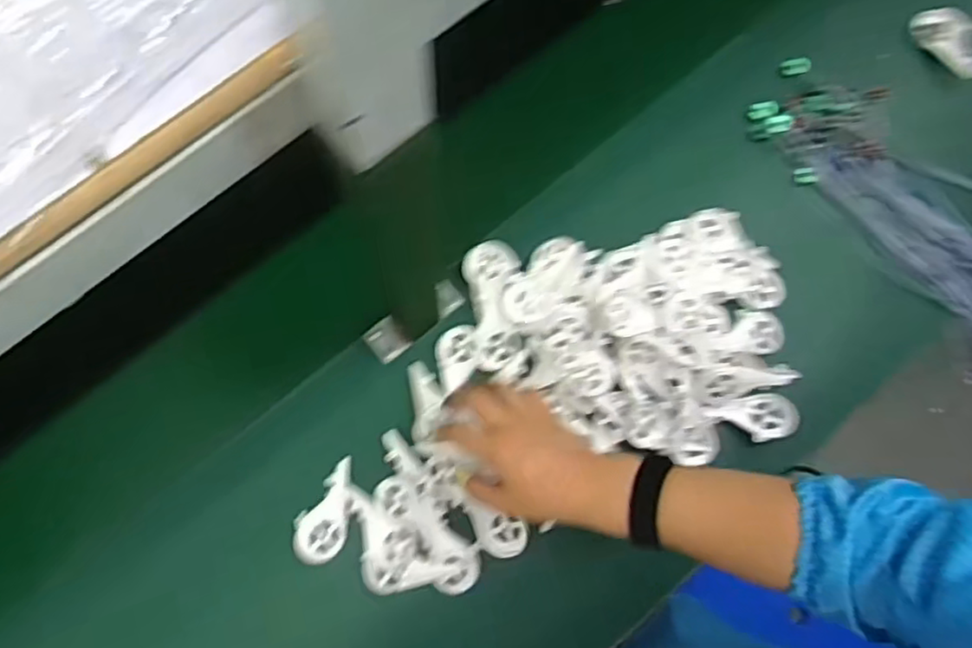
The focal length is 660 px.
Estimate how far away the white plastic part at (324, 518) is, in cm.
65.0
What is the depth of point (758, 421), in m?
0.651
